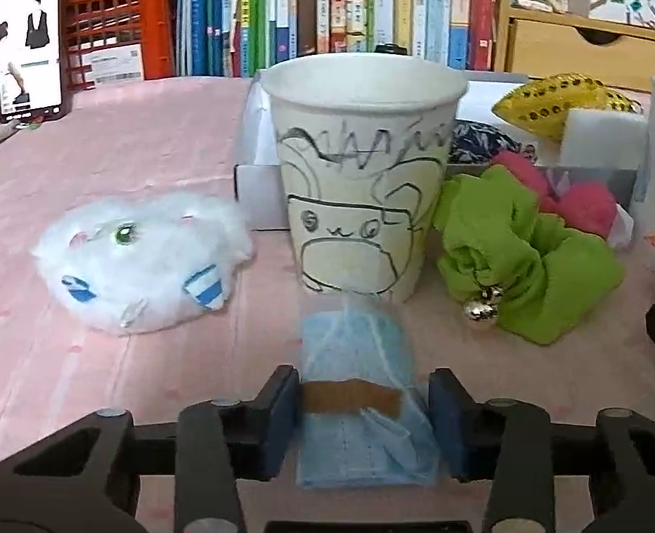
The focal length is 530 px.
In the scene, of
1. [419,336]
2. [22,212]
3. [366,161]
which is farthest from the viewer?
[22,212]

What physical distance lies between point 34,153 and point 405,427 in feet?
1.219

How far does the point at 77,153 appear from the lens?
1.188 feet

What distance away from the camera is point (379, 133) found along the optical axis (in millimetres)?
162

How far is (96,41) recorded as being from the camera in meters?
0.492

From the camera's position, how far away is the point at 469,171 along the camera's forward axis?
0.238 metres

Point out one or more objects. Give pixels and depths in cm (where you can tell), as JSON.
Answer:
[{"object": "white fluffy toy", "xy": [140, 259], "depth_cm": 18.2}, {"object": "bear-drawing paper cup", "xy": [365, 181], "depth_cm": 17.4}, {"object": "green scrunchie", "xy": [519, 259], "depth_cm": 17.3}, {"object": "phone", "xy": [29, 41], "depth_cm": 42.8}, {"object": "brown band", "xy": [361, 401]}]

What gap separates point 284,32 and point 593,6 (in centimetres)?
37.8

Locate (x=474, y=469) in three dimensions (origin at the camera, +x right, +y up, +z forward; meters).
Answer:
(0.029, -0.041, 0.097)

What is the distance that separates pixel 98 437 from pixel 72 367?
0.373 ft

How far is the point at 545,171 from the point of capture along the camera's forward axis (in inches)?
9.73

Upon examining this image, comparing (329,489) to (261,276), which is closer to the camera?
(329,489)

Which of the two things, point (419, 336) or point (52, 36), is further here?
point (52, 36)

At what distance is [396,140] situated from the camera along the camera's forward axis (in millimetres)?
163

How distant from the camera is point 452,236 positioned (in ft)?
0.584

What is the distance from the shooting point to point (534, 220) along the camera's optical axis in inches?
7.88

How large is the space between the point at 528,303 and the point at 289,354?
0.092 meters

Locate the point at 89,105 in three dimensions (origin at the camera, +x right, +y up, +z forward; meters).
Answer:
(-0.241, 0.158, 0.471)
